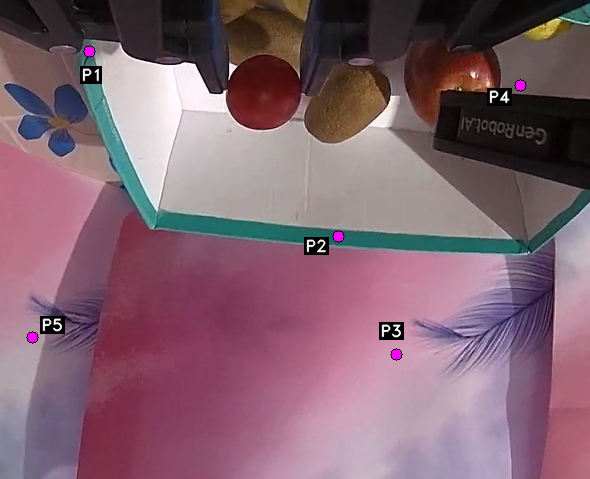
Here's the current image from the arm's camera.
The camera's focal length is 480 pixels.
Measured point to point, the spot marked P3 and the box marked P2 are 0.110 m apart.
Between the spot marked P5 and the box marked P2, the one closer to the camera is the box marked P2.
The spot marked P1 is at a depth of 0.186 m.
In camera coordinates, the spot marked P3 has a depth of 0.368 m.
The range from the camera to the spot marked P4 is 0.324 m.
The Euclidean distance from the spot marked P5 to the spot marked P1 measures 0.320 m.
